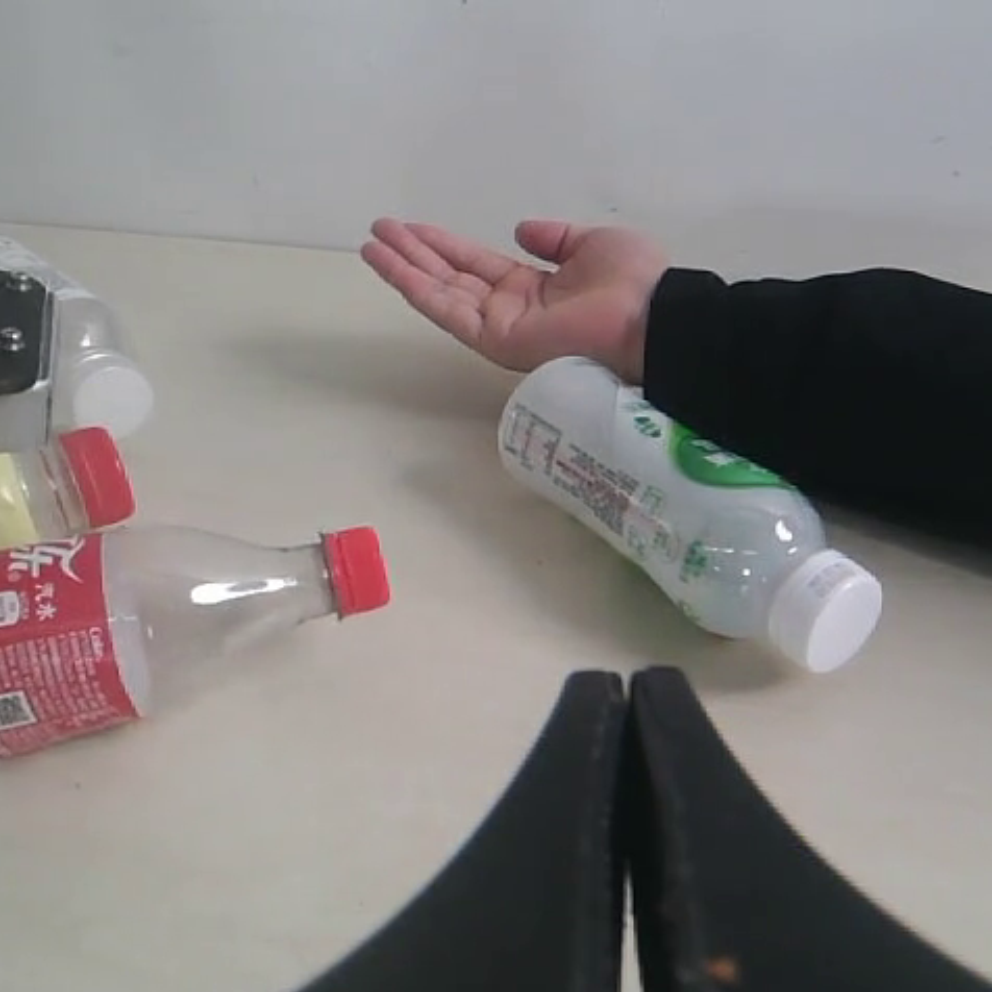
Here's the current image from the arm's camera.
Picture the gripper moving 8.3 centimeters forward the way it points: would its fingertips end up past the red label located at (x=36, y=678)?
No.
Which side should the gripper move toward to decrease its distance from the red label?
left
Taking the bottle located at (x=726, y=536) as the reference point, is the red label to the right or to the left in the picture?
left
